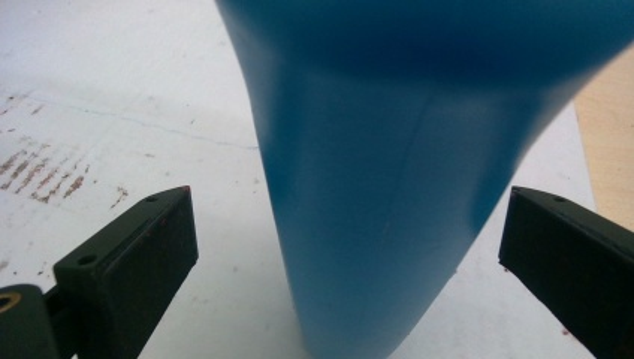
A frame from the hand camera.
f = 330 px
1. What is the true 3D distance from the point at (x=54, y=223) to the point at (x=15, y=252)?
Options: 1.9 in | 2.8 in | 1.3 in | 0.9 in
0.9 in
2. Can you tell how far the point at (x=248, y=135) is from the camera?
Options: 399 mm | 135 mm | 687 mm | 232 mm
232 mm
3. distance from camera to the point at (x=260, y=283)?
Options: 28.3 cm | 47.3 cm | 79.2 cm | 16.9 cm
16.9 cm
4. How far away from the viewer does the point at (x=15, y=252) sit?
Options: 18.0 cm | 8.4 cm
18.0 cm
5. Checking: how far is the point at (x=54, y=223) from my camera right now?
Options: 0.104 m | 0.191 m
0.191 m
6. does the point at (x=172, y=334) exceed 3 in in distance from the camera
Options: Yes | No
Yes
